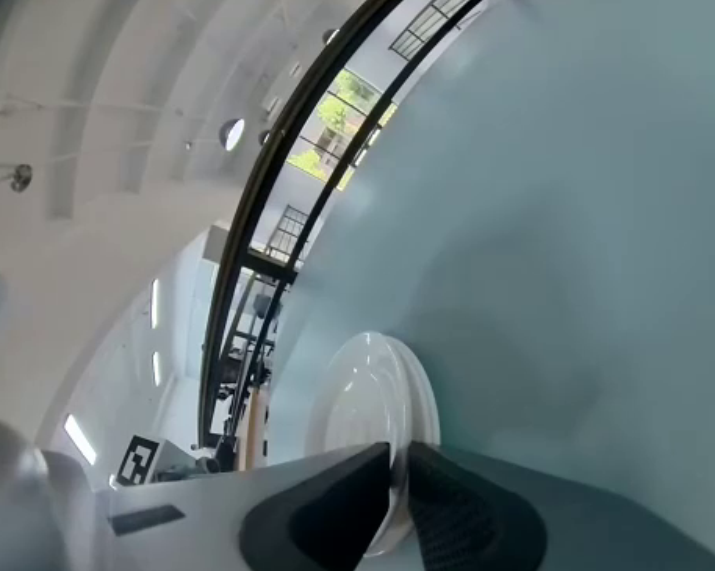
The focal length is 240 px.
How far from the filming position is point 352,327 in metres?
0.251

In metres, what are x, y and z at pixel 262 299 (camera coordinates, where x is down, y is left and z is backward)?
(0.188, 1.466, -3.584)

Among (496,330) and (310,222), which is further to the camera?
(310,222)

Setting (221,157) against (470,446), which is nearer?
(470,446)

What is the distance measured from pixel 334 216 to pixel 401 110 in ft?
0.997

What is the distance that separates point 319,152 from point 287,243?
3.087 metres

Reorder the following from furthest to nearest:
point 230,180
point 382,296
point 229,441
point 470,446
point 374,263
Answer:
point 230,180 → point 229,441 → point 374,263 → point 382,296 → point 470,446

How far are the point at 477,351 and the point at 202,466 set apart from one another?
296 millimetres

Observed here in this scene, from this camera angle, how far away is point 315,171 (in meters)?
6.725

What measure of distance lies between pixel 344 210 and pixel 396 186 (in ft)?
0.753

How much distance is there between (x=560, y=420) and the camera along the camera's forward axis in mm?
58

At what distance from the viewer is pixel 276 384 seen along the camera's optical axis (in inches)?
19.98

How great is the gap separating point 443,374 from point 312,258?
1.814 feet

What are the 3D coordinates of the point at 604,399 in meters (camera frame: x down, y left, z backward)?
(0.037, -0.085, -0.048)

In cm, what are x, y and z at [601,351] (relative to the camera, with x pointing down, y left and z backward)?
(2.1, -8.9, -5.6)

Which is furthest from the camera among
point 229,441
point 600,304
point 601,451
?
point 229,441

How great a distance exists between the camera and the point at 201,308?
527.6cm

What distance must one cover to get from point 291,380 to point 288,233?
573.4 centimetres

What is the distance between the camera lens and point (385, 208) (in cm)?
30.7

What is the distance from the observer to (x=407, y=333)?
0.540 feet

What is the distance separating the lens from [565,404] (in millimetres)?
60

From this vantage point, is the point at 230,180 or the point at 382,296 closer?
the point at 382,296

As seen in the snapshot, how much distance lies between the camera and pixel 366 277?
0.883ft
